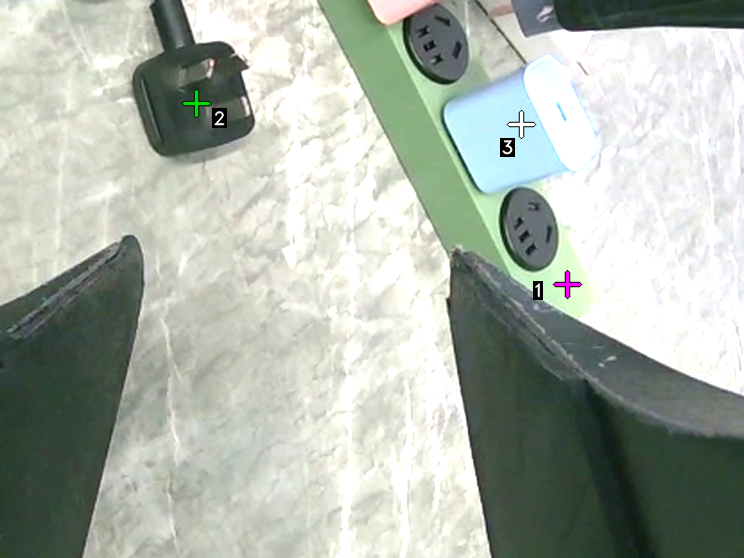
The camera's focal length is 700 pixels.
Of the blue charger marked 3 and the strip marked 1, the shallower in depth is the blue charger.
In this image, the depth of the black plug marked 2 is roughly 23.3 cm.
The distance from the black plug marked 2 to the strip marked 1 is 18.4 cm.
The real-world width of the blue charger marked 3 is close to 5.0 cm.
